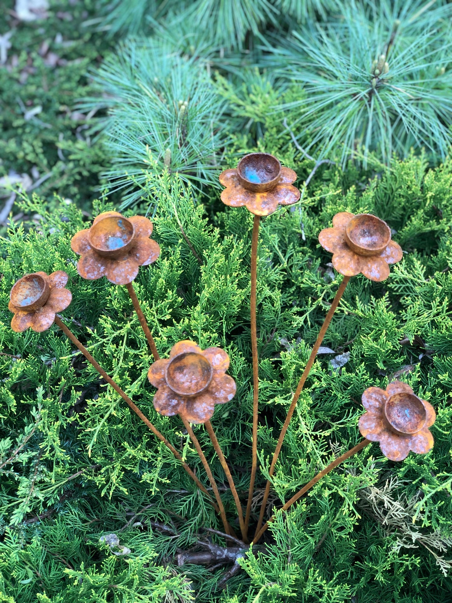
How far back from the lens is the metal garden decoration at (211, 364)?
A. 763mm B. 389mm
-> A
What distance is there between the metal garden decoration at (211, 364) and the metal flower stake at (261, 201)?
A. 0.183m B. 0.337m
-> A
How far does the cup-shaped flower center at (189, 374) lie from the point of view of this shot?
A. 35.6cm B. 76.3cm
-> B
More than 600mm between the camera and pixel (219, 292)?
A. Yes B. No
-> A
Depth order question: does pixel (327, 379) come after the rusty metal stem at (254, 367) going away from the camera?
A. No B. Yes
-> B
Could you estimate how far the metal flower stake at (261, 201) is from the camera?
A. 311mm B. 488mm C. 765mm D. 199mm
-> C
